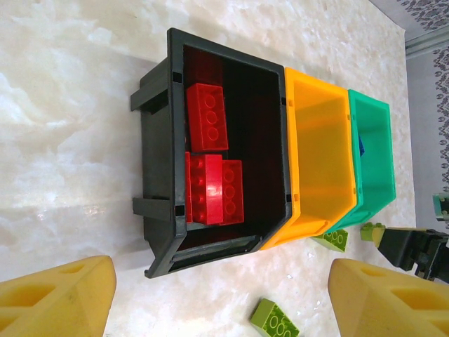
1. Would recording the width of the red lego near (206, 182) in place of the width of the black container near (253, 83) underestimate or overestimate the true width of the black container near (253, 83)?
underestimate
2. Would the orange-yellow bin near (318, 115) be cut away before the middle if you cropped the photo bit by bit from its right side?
yes
